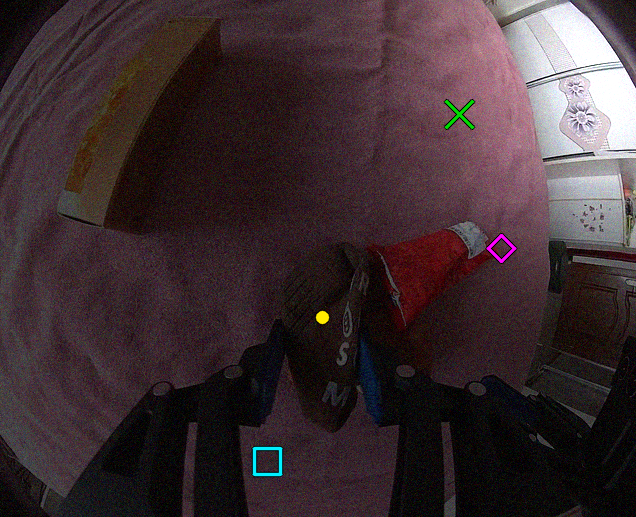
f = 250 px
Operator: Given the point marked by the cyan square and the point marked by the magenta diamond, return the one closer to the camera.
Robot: point marked by the cyan square
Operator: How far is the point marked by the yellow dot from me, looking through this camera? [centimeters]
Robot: 10
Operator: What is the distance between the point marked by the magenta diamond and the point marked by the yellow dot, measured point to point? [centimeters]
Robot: 20
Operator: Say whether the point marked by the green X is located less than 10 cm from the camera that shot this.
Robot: no
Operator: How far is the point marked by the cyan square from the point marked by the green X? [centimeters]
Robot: 33
